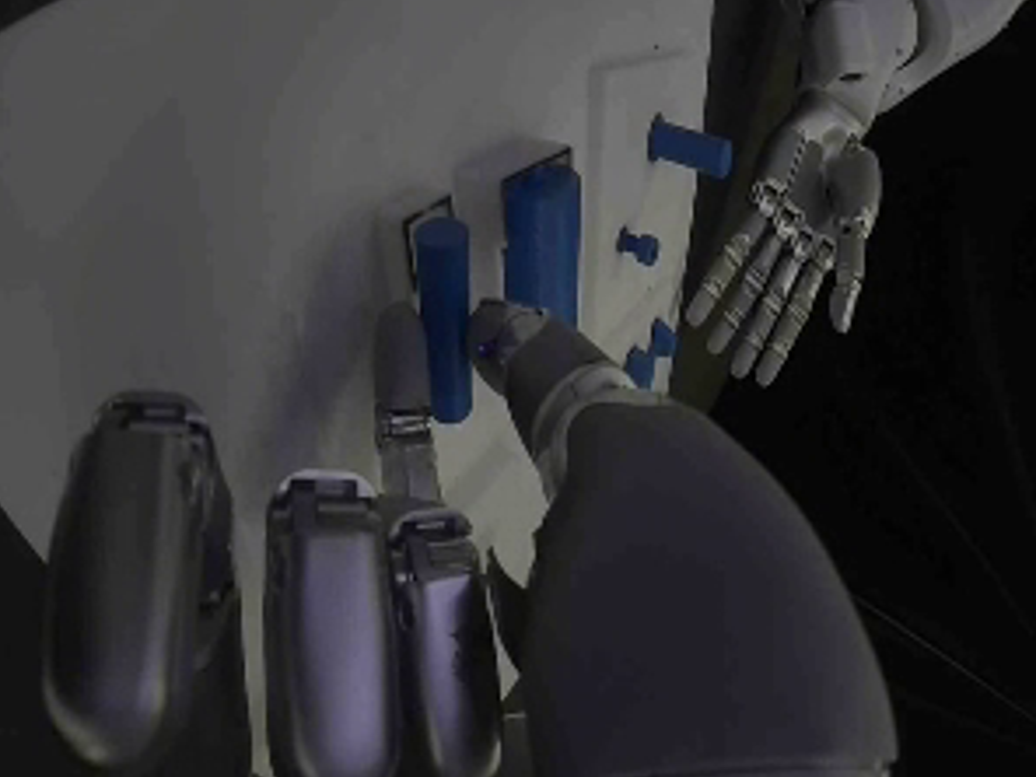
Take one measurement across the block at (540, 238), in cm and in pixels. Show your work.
True span ≈ 2.6 cm
Opposite edges: (505, 238), (579, 238)
Apparent span = 579 - 505 = 74 px
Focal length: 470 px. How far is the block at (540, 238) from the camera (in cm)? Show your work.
Depth = focal length * true span / apparent span = 470 * 2.6 / 74 = 16.5 cm
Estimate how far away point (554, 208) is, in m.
0.15
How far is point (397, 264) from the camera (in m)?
0.15
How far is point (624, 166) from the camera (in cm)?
22.6
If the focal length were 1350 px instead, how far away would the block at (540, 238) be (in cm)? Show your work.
Depth = focal length * true span / apparent span = 1350 * 2.6 / 74 = 47.4 cm
